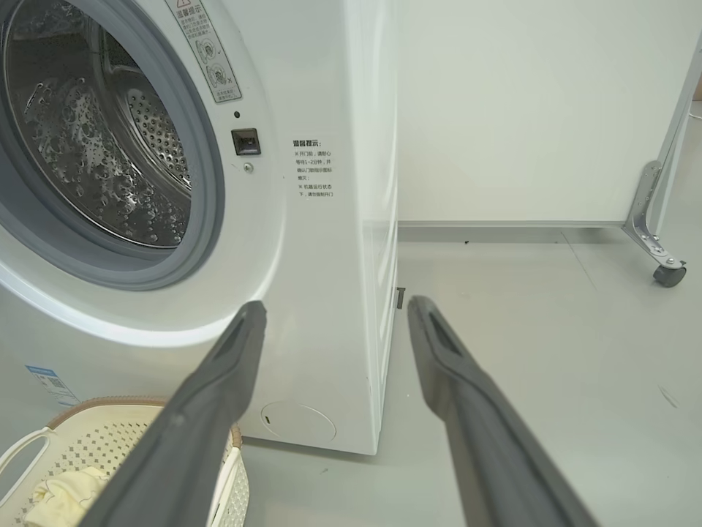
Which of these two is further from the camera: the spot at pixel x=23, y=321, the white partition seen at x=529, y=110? the white partition seen at x=529, y=110
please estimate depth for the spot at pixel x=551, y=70 758 mm
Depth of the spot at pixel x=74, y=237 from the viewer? 439 mm
